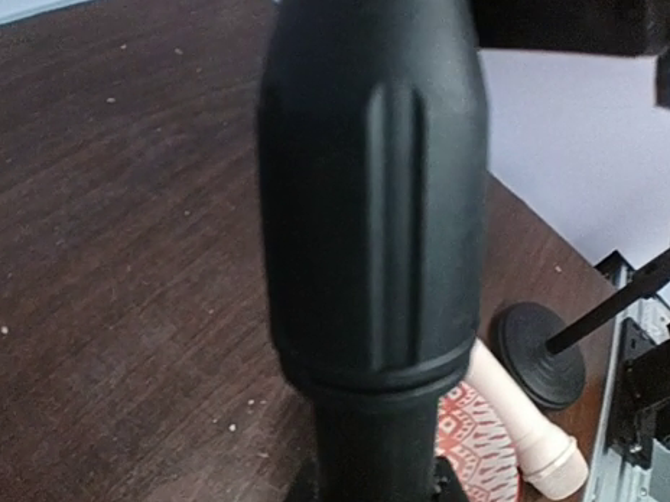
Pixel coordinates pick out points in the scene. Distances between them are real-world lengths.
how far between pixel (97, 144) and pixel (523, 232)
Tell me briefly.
46 centimeters
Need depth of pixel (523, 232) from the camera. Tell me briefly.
Approximately 54 centimeters.
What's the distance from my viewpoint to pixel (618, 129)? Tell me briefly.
52 centimeters, roughly.
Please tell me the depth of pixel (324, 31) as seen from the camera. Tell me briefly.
About 4 centimeters from the camera.
